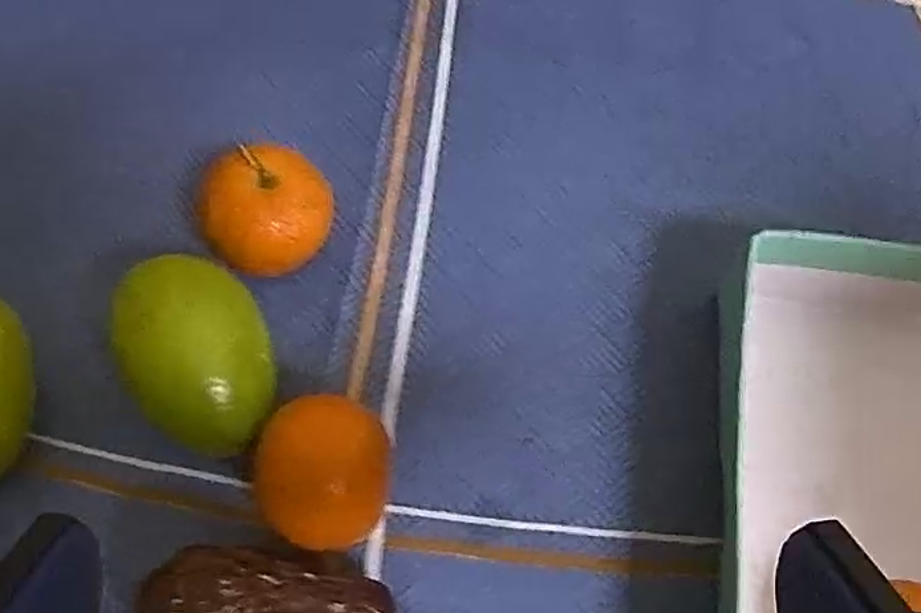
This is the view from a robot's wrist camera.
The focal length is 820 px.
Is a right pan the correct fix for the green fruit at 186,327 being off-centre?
no
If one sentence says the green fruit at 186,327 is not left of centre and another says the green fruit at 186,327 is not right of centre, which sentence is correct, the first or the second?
the second
